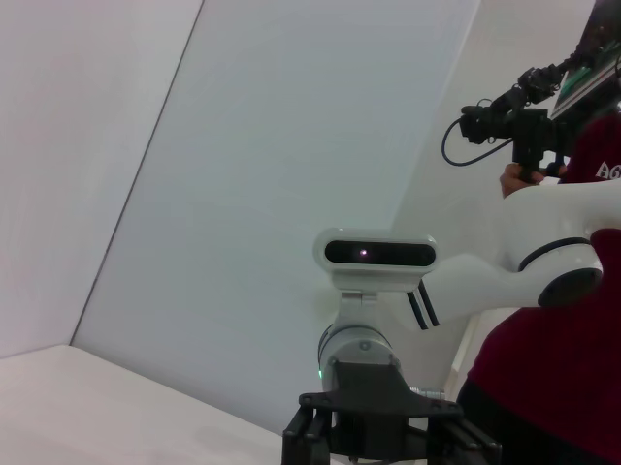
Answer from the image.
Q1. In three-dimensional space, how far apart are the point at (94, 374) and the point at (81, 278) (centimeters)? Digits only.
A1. 12.8

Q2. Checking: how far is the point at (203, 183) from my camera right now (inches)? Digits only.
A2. 32.6

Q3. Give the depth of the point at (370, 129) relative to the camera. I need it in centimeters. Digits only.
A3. 82.8

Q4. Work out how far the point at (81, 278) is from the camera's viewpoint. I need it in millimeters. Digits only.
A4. 794

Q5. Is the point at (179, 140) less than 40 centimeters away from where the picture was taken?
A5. No.

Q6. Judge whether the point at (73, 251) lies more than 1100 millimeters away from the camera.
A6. No.

